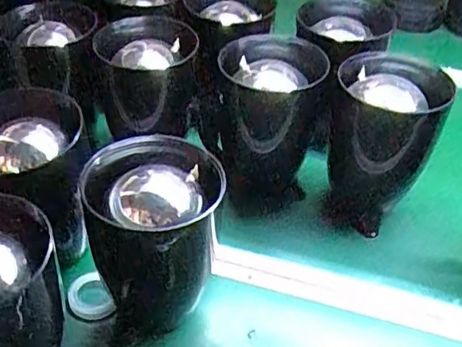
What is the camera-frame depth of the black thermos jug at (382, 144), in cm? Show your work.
Edge pixels: (409, 56), (340, 227)
Physical size parallel to the image plane ≈ 23.2 cm
Size in the image = √((409 - 340)² + (227 - 56)²) = 184 px
Focal length ≈ 560 px
Depth = focal length × physical size / size in the image = 560 × 23.2 / 184 = 70.6 cm
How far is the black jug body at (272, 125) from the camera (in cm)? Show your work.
Edge pixels: (272, 34), (272, 213)
Physical size parallel to the image plane ≈ 23.6 cm
Size in the image = 213 - 34 = 179 px
Depth = focal length × physical size / size in the image = 560 × 23.6 / 179 = 73.8 cm
